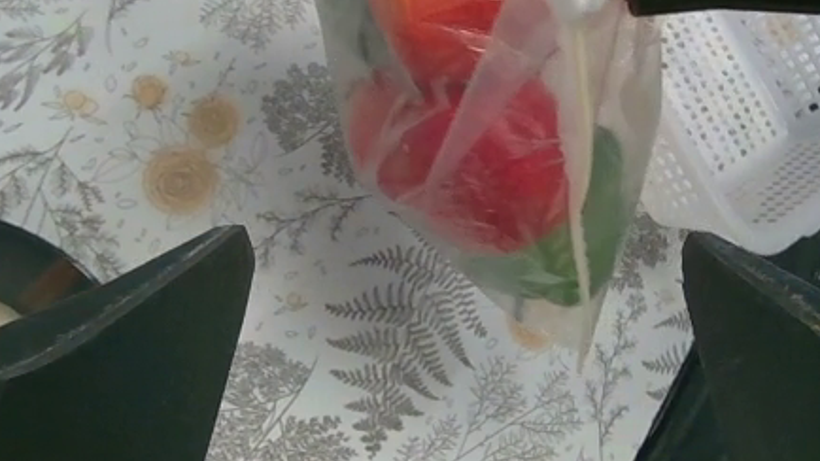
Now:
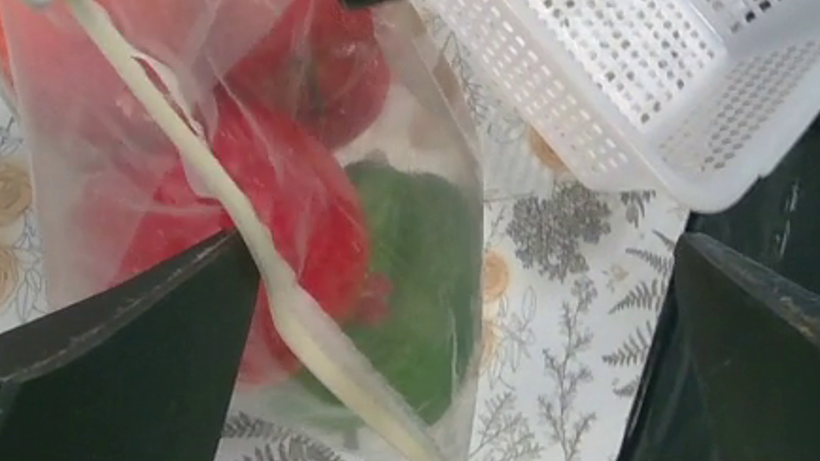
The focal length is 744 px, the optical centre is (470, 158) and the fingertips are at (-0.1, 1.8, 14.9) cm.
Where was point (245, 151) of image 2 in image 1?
[522, 115]
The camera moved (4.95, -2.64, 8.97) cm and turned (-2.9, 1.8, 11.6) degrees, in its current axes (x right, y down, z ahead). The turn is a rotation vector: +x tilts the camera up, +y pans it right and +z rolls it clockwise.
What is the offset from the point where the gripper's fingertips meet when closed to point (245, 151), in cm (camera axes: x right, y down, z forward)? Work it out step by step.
In image 1: (522, 115)
Lens distortion: small
Without the rotation = (522, 115) rotated by (2.9, -1.8, -11.6) degrees = (485, 70)
Shift in x = 485 - 245 = 240 px
Pixels from centre = 485 - 470 = 15 px
Depth = (focal length * move right - pixels from centre * move ahead) / shift = (744 * 4.95 - 15 * 8.97) / 240 = (3682.8 - 134.55) / 240 = 3548.25 / 240 = 14.8 cm
Right of the camera = (x - centre x) * depth / focal length = (245 - 470) * 14.8 / 744 = -4.5 cm
Down from the camera = (y - centre y) * depth / focal length = (151 - 158) * 14.8 / 744 = -0.1 cm
Offset = (right, down, depth) - fingertips = (-4.5, -0.1, 14.8) - (-0.1, 1.8, 14.9) = (-4.4, -1.9, -0.1) cm
Between the fingers? maybe
